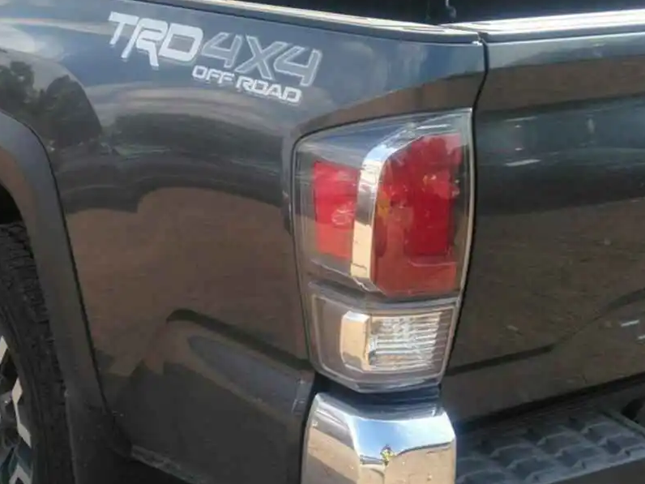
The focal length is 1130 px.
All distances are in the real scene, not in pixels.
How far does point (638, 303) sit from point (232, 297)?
0.74 m

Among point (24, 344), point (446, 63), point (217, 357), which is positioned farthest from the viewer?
point (24, 344)

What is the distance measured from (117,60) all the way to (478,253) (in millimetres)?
839

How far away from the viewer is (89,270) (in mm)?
2314

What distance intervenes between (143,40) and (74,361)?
719 mm

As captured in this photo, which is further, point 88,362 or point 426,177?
point 88,362

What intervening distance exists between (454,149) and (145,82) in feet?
2.22

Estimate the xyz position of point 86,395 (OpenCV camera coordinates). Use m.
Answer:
(-0.50, 0.33, 2.37)

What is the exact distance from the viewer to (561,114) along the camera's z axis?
6.15ft

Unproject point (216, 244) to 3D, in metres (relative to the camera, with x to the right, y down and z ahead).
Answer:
(-0.19, 0.00, 2.00)

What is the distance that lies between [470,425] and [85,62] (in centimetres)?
105

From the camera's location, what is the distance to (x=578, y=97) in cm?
188

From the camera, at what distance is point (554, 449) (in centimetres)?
204

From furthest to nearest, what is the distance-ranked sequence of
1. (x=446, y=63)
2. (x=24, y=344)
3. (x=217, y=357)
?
(x=24, y=344) > (x=217, y=357) > (x=446, y=63)

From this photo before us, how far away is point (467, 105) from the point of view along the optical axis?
69.0 inches

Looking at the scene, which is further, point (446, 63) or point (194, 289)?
point (194, 289)

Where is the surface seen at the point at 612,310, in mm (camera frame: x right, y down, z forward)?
(516, 120, 2096)

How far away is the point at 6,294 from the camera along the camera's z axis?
2.61 m

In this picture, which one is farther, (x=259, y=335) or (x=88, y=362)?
(x=88, y=362)

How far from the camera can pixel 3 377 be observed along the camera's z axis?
110 inches

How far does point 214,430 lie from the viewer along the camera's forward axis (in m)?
2.08

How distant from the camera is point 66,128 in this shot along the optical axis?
234cm

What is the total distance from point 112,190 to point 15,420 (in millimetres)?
843
